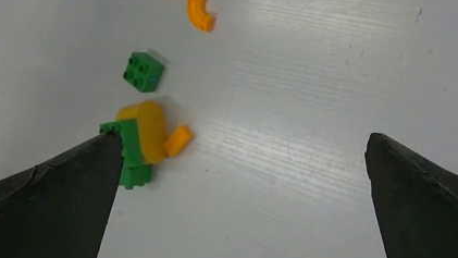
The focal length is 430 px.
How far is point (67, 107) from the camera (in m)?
0.530
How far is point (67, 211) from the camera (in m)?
0.108
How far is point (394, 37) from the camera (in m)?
0.327
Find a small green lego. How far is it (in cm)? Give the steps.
Pixel: (144, 72)
Edges: (136, 89), (150, 55)
Apparent size = √((150 - 136)² + (89 - 55)²) = 37 px
Real size ≈ 3.7 cm
Depth = focal length × real size / apparent size = 430 × 3.7 / 37 = 43.0 cm
